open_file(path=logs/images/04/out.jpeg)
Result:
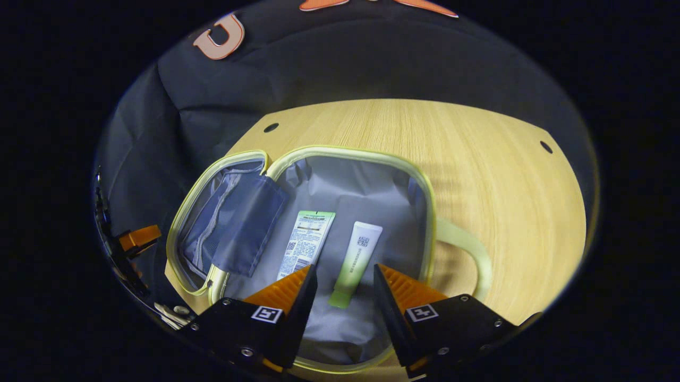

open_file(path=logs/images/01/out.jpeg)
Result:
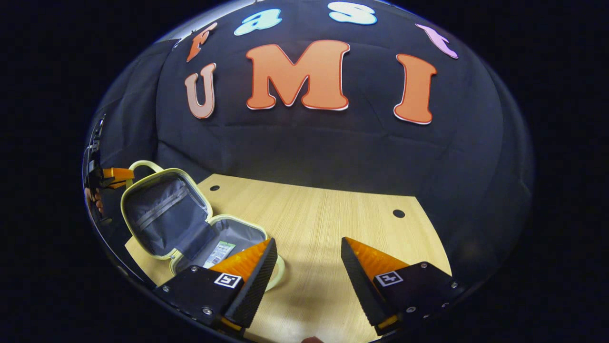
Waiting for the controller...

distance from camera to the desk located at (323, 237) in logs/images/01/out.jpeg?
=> 42.3 centimeters.
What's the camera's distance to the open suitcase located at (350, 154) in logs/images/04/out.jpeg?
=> 20.5 centimeters.
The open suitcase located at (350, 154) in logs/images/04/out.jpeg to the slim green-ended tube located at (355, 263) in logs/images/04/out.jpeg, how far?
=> 14.8 centimeters.
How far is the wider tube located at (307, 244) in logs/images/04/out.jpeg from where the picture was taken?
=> 20.4 centimeters.
